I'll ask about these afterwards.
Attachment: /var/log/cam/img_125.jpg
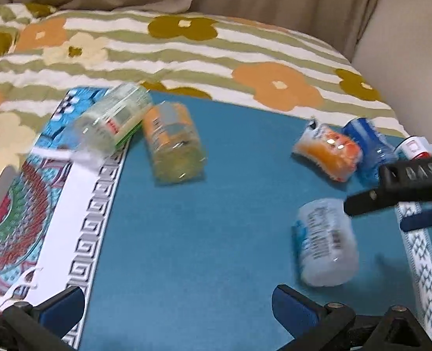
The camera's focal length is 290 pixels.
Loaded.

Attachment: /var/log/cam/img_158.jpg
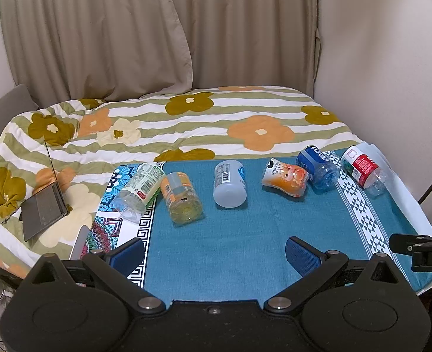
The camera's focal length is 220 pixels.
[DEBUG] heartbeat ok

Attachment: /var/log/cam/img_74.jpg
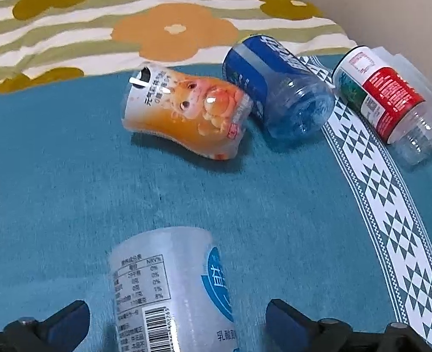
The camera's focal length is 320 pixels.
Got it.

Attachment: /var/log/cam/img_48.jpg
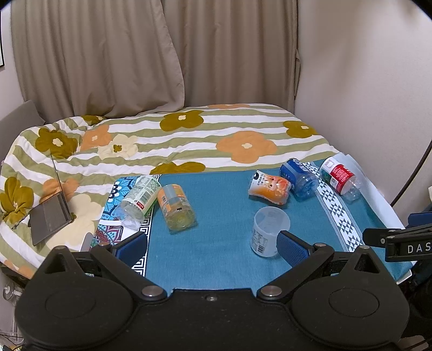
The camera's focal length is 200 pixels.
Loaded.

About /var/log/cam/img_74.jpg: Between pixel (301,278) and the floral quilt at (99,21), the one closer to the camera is pixel (301,278).
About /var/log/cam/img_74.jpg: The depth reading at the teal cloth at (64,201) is twenty-two centimetres.
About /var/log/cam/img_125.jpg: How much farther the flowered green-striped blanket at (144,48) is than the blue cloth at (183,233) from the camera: sixty-two centimetres.
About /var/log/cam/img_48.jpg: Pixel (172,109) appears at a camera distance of one hundred twenty-eight centimetres.
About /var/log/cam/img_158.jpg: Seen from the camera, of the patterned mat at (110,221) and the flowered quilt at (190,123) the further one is the flowered quilt.
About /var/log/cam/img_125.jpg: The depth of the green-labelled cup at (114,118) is thirty-one centimetres.
